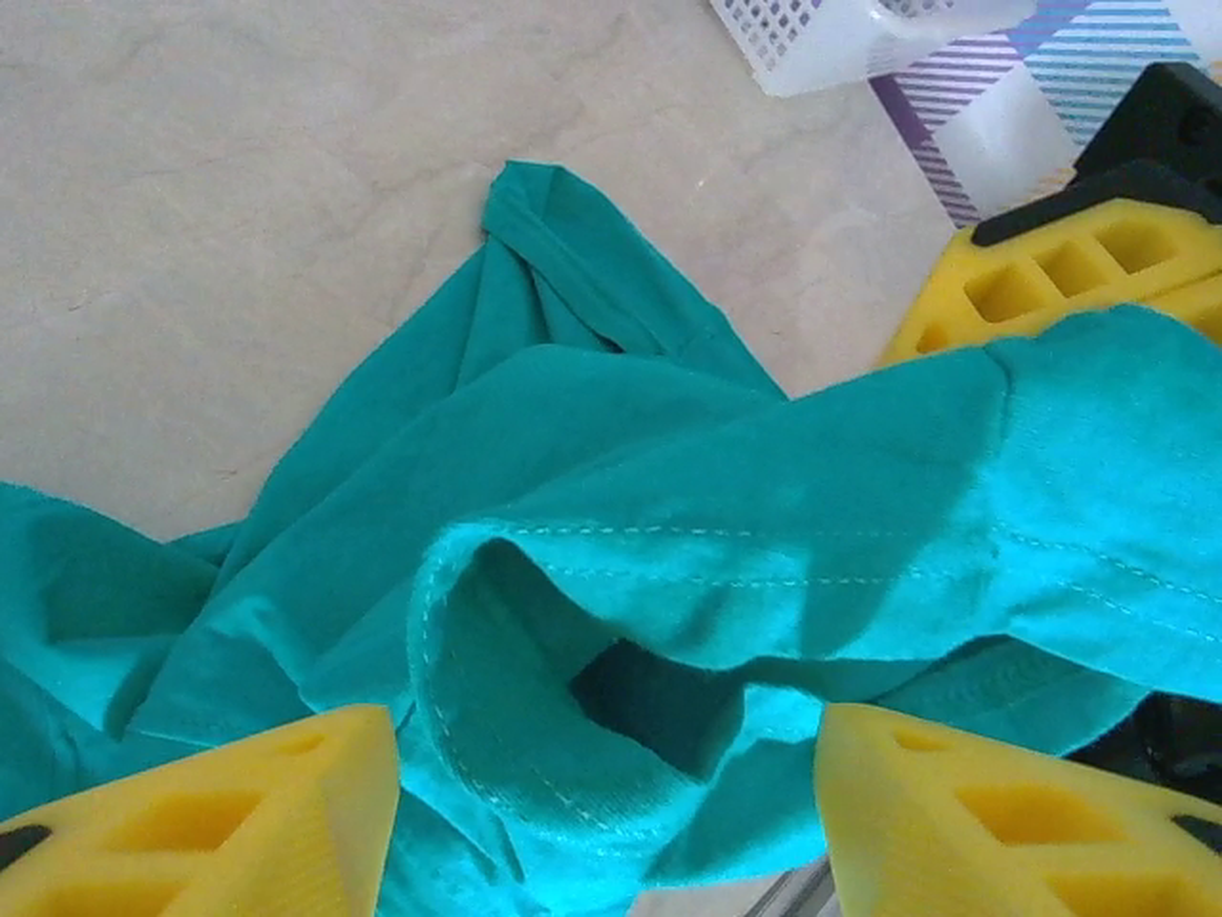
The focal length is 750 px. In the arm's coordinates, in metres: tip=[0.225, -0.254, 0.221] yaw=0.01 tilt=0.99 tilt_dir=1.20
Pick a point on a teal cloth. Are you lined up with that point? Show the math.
Teal cloth: at (562, 535)
Where the gripper would land if it went straight down: (552, 752)
Gap right in the image ≈ -0.010 m
Gap up in the image ≈ 0.024 m
Image right, in the arm's axes = (cos(yaw), sin(yaw)) = (cos(0.01), sin(0.01)) = (1.000, 0.010)
Image up, in the arm's axes = (-sin(yaw), cos(yaw)) = (-0.010, 1.000)
Move = gap right × image right + gap up × image up = -0.010 × (1.000, 0.010) + 0.024 × (-0.010, 1.000) = (-0.010, 0.024) m
Target = tip + move = (0.225, -0.254) + (-0.010, 0.024) = (0.215, -0.230) m
Distance to move = √((-0.010)² + 0.024²) = 0.026 m
Lined up (within 0.02 m)? 0.026 ≥ 0.02, so no
